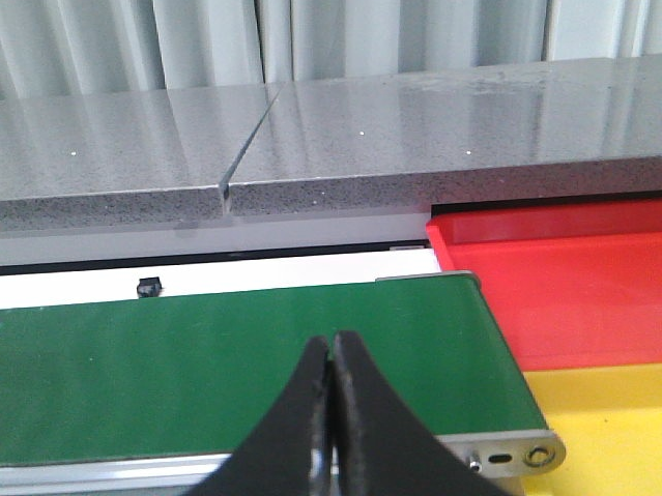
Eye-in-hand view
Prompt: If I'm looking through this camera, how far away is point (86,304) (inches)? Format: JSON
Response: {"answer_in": 15.4}

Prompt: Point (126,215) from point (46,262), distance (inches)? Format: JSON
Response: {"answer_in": 5.2}

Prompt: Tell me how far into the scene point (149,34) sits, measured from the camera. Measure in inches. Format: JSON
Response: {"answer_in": 42.4}

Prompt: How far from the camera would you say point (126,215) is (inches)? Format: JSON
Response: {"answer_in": 21.5}

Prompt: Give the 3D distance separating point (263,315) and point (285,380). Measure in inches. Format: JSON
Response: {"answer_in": 2.7}

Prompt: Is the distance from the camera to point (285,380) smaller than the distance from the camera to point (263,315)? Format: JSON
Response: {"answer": true}

